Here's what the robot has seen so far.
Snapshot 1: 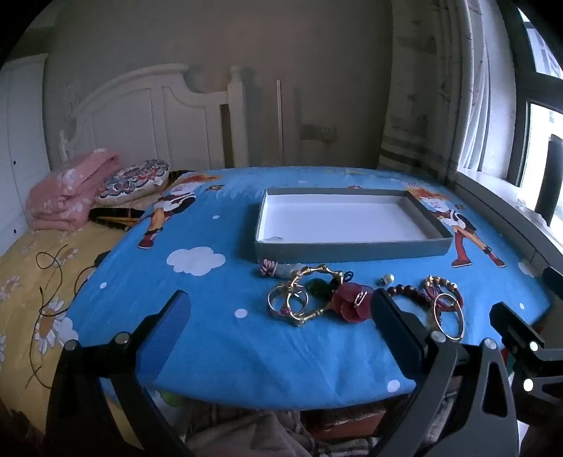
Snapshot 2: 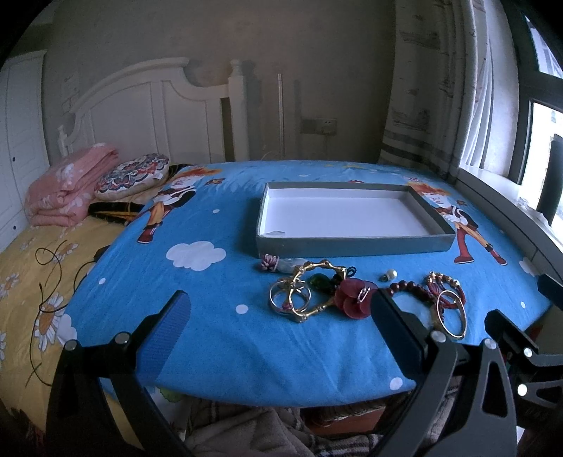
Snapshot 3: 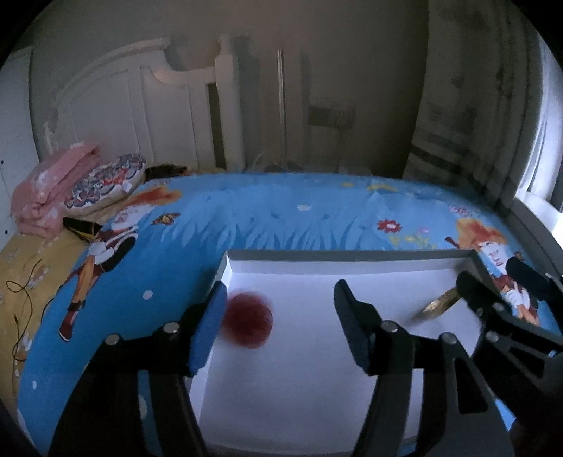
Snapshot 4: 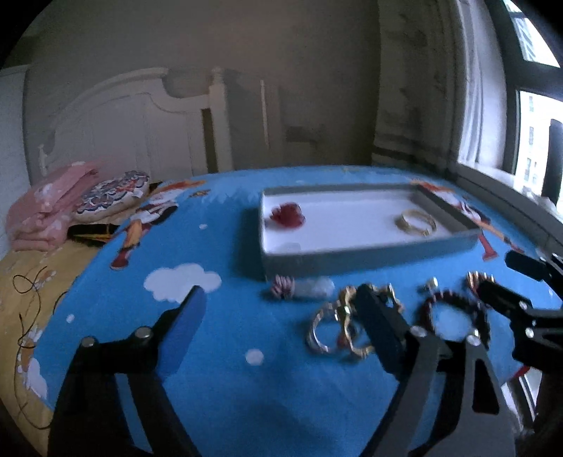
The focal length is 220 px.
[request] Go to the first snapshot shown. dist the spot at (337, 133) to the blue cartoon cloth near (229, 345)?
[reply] about 105.7 centimeters
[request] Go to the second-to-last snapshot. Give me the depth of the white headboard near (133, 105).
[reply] about 69.5 centimeters
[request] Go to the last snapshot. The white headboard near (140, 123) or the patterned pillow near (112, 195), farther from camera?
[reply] the white headboard
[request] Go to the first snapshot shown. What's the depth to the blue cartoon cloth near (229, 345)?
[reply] about 17.8 centimeters
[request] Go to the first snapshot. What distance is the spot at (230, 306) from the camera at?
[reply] about 21.7 centimeters
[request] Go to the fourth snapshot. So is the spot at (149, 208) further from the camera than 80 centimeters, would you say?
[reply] no
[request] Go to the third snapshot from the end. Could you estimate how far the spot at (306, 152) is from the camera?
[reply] about 104.6 centimeters
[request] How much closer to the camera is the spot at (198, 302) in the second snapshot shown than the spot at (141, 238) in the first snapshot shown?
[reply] 11.7 centimeters
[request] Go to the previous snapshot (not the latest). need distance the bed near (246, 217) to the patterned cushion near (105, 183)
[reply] about 57.7 centimeters
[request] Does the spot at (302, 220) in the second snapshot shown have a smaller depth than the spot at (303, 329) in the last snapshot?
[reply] no
